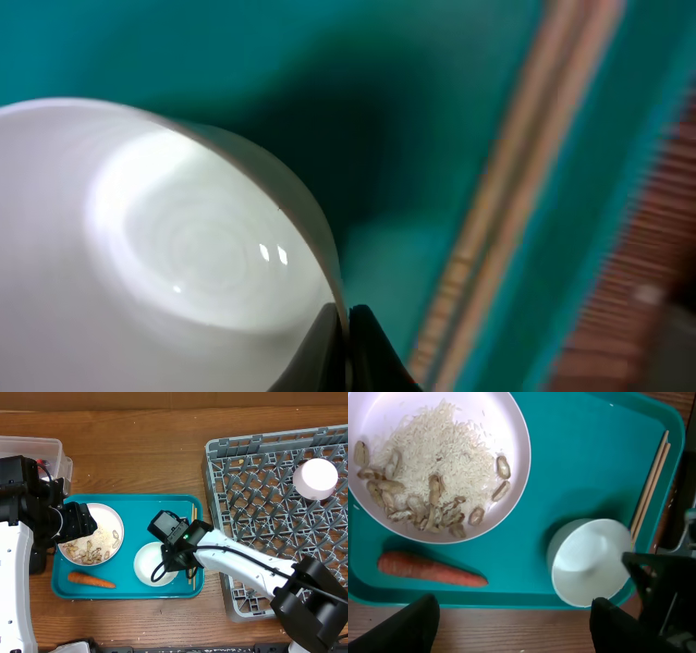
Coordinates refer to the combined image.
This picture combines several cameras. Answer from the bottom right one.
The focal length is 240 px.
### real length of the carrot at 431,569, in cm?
Approx. 12.3 cm

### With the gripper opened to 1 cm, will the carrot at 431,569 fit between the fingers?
No

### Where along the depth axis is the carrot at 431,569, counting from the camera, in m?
Approx. 0.264 m

